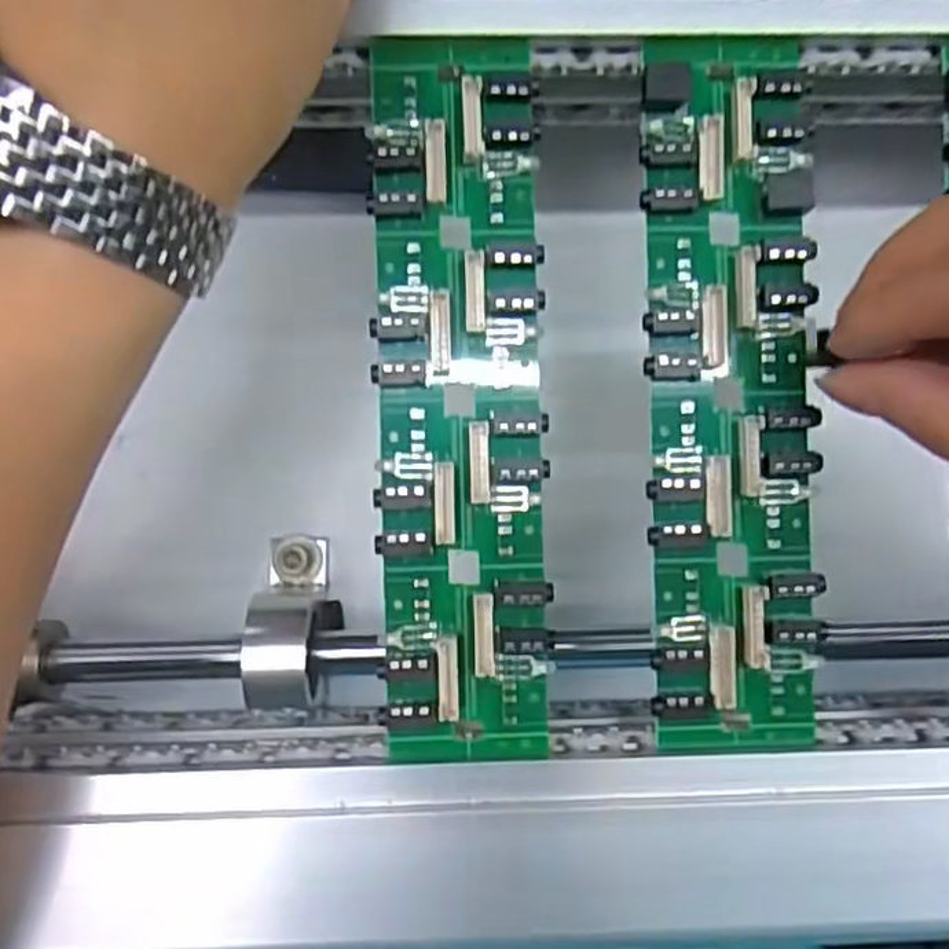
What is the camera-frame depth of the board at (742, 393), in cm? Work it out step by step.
Opposite edges: (724, 40), (742, 751)
Actual size across the view: about 18.6 cm
Size in the image = sqrt((742 - 724)^2 + (751 - 40)^2) = 711 px
Focal length: about 860 px
Depth = focal length * actual size / size in the image = 860 * 18.6 / 711 = 22.5 cm
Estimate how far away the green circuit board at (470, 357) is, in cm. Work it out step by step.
Opposite edges: (452, 40), (466, 760)
Actual size across the view: about 18.7 cm
Size in the image = sqrt((466 - 452)^2 + (760 - 40)^2) = 720 px
Depth = focal length * actual size / size in the image = 860 * 18.7 / 720 = 22.3 cm
